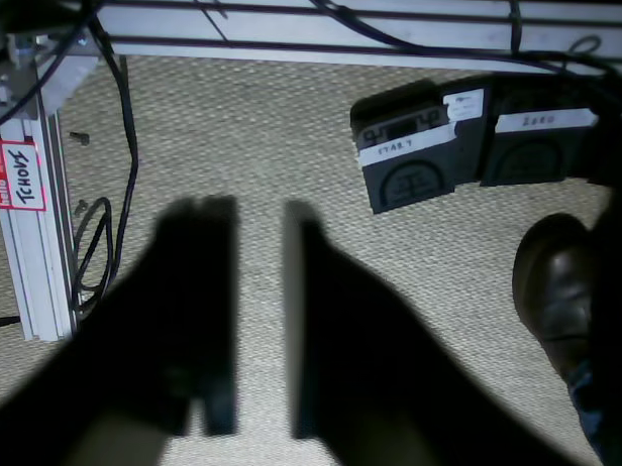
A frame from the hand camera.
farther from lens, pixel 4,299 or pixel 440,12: Pixel 4,299
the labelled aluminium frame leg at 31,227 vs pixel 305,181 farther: Pixel 305,181
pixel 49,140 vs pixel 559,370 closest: Pixel 49,140
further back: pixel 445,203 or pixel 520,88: Pixel 445,203
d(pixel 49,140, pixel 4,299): 31cm
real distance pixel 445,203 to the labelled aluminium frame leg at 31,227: 46cm
